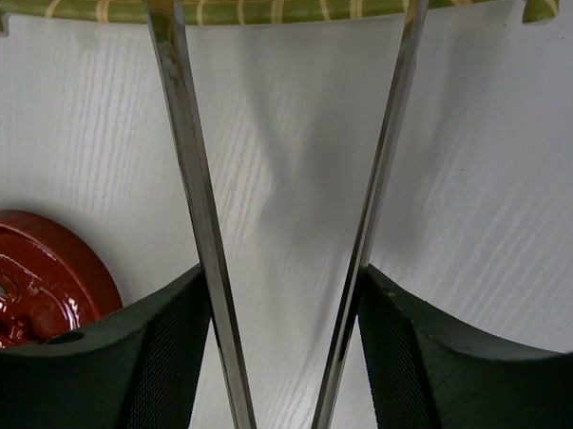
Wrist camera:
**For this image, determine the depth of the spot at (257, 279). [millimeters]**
189 mm

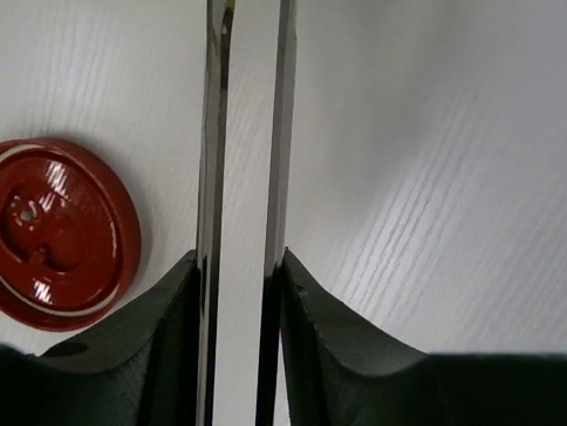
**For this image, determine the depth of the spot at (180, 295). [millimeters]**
102 mm

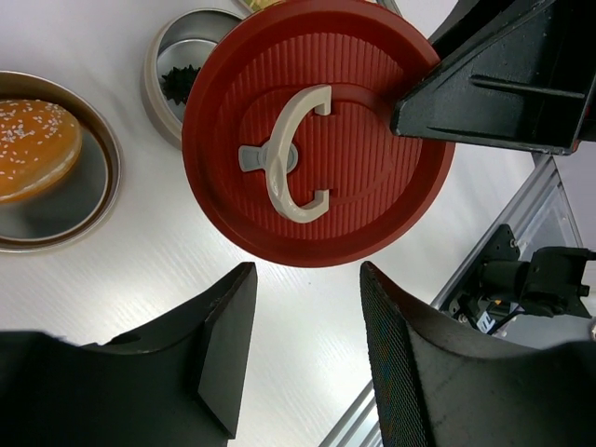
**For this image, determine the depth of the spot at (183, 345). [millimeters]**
69 mm

